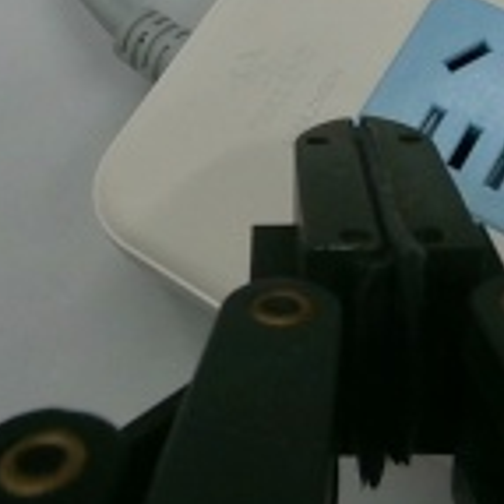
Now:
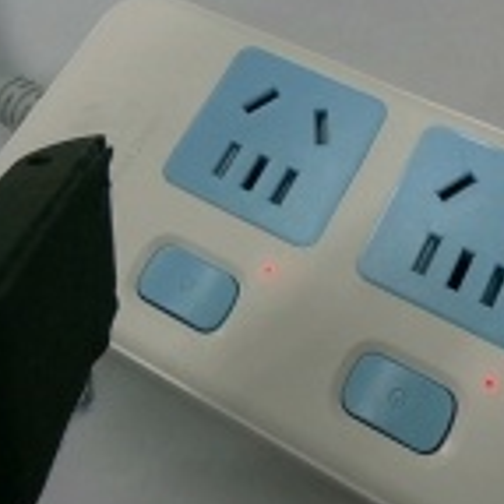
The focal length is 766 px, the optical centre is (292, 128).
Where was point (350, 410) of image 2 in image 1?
out of view
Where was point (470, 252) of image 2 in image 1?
out of view
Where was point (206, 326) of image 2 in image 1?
hidden
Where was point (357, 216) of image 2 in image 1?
out of view
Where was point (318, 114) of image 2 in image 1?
out of view
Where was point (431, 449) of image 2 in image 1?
out of view
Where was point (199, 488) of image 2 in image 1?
out of view
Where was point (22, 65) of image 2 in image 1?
out of view
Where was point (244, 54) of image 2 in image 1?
out of view
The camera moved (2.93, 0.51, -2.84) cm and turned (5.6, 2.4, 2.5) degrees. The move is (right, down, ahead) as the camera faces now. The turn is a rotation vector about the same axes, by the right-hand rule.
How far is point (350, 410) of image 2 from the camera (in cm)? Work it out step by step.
Same point in image 1: out of view, so can't triangulate
Depth ≈ 12.7 cm
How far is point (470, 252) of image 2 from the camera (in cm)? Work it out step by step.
Same point in image 1: out of view, so can't triangulate
Depth ≈ 13.7 cm
